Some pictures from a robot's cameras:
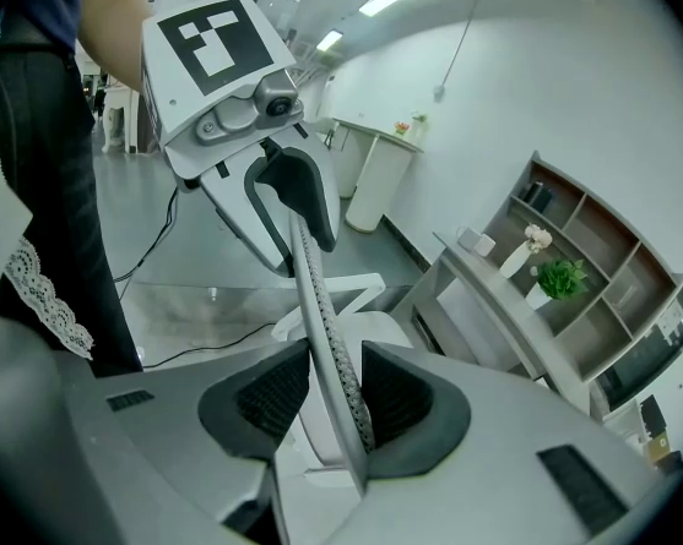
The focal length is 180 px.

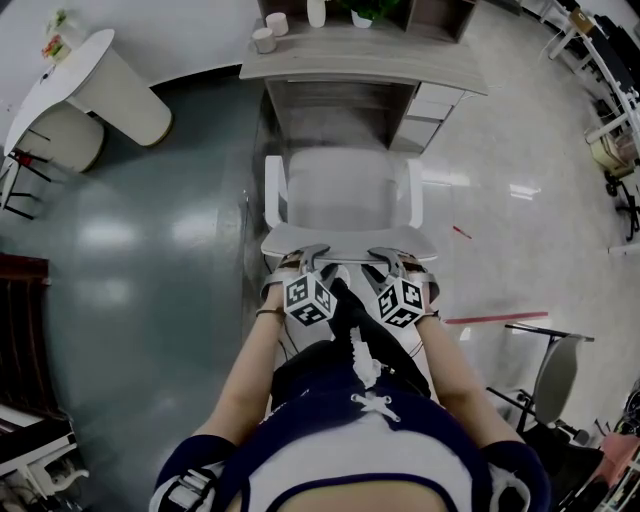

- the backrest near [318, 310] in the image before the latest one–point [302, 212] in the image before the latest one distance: 10.3 centimetres
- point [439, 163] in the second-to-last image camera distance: 117.4 centimetres
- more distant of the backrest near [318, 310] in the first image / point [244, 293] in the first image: point [244, 293] in the first image
